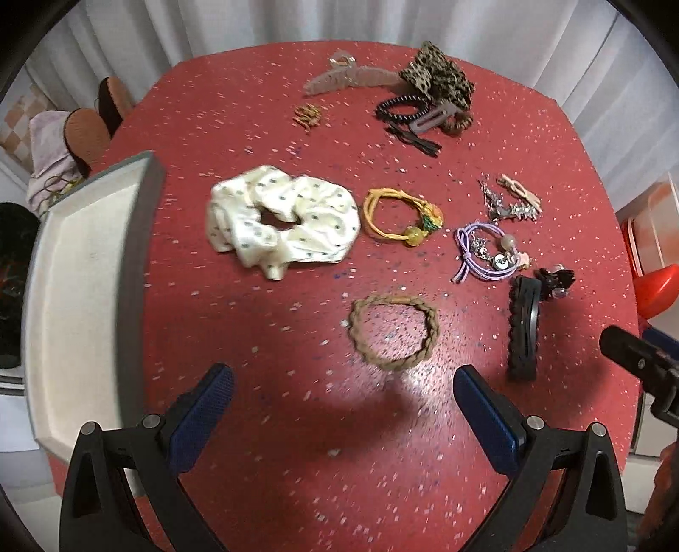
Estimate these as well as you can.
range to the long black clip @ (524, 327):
16.5 centimeters.
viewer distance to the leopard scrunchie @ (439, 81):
20.8 centimeters.
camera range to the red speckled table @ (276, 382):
15.9 centimeters.
